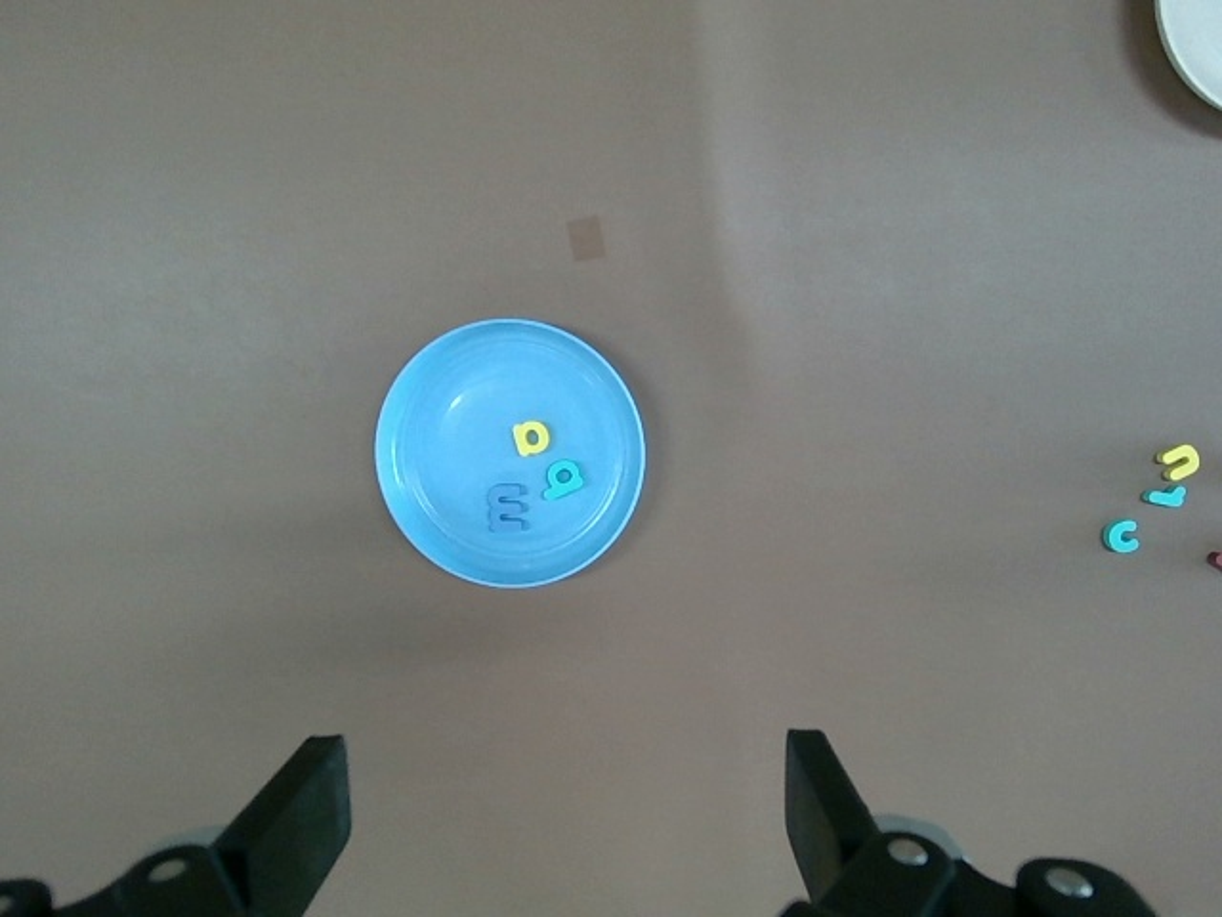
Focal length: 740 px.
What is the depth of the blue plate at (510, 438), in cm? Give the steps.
Real size ≈ 19.8 cm
Opposite edges: (414, 357), (606, 549)
Size in the image = √((606 - 414)² + (549 - 357)²) = 272 px
Depth = focal length · real size / size in the image = 740 · 19.8 / 272 = 53.9 cm
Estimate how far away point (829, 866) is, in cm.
11.9
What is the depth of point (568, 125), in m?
0.531
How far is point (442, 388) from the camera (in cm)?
55.0
